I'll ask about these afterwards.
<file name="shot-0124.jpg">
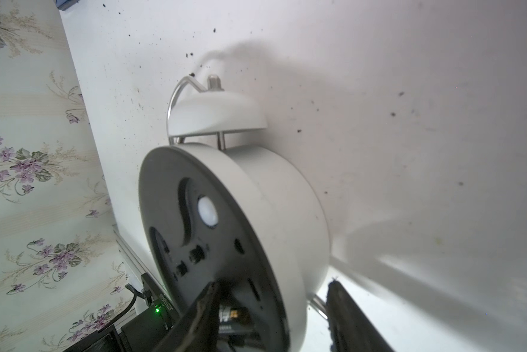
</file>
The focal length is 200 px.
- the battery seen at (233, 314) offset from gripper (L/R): 1.6 centimeters to the left
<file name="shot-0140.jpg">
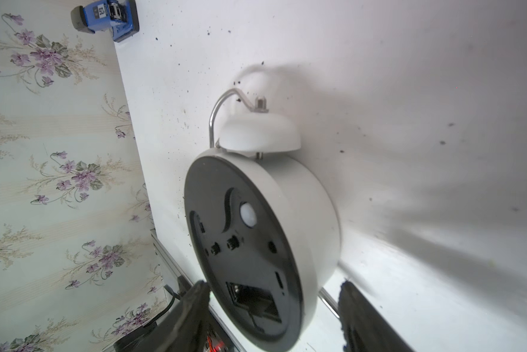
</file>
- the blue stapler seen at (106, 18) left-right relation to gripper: left
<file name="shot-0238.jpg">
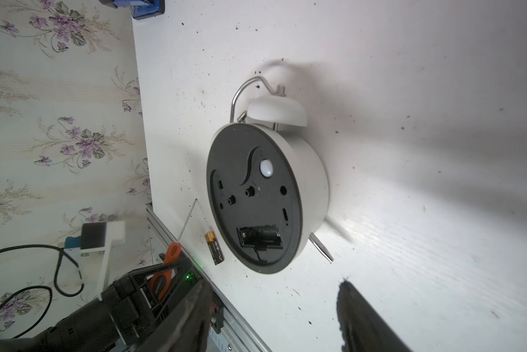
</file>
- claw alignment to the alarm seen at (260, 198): 0.8 centimeters to the left, 0.5 centimeters up
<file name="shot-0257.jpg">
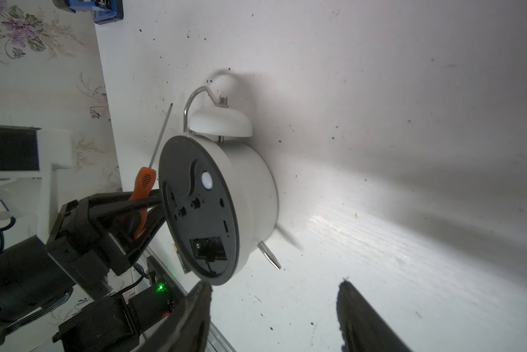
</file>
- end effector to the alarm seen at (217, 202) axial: 5.7 centimeters
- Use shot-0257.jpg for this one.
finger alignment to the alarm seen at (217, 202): 3.8 centimeters to the left, 1.0 centimeters up
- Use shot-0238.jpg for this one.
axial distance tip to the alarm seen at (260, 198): 7.0 centimeters
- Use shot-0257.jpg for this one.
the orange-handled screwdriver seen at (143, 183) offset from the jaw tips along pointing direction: 13.1 centimeters
